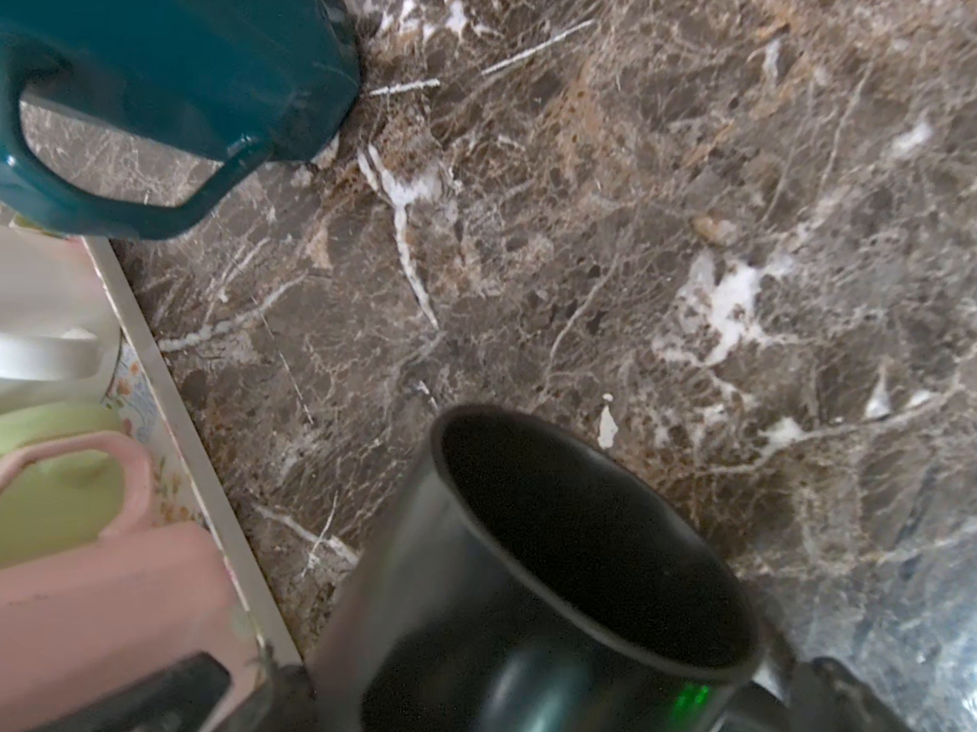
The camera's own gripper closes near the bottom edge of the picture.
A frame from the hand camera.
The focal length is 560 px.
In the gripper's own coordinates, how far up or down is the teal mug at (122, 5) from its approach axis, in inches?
It's 4.0 in up.
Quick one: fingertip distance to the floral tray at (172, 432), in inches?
I'd put it at 7.9 in.
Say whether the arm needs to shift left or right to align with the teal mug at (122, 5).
Left.
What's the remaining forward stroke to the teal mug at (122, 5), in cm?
8.9 cm or so.
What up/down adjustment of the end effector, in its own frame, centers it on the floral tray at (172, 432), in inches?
It's 1.2 in down in the gripper's frame.
